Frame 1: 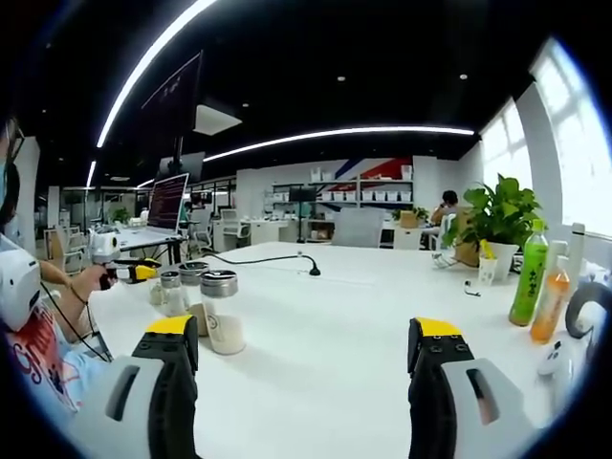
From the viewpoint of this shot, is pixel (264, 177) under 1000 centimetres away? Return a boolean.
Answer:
True
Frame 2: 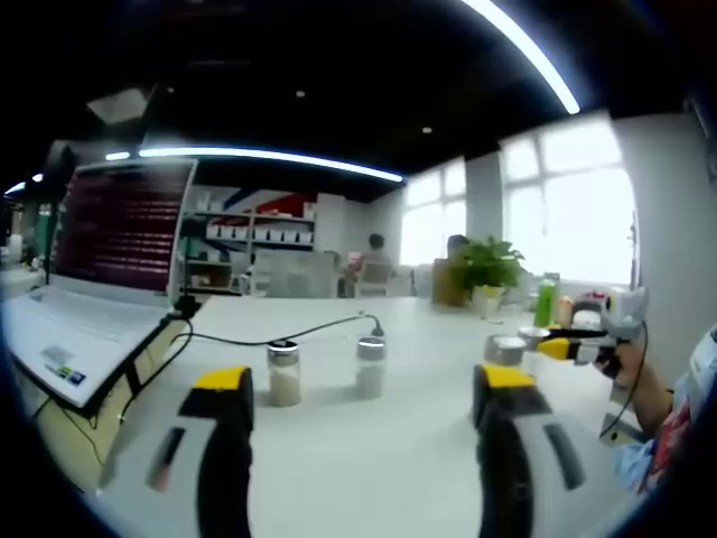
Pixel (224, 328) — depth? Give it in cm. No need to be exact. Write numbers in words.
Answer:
Fifty-six centimetres
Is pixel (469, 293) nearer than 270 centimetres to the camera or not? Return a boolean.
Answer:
True
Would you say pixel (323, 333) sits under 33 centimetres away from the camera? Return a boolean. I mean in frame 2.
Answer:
False
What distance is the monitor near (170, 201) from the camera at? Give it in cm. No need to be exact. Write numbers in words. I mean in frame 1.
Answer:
Sixty-nine centimetres
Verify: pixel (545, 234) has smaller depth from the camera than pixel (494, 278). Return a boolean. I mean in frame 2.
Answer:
False
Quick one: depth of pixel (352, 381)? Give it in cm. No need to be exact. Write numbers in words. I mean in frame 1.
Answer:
Twenty centimetres
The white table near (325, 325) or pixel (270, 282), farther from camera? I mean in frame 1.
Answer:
Pixel (270, 282)
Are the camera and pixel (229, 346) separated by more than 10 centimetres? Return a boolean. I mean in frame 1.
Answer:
True
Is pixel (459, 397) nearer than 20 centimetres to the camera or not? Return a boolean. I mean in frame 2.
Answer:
False
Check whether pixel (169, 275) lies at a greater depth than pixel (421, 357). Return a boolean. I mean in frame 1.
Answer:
True
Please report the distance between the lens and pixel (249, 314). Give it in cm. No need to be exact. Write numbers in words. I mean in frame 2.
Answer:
Seventy-five centimetres
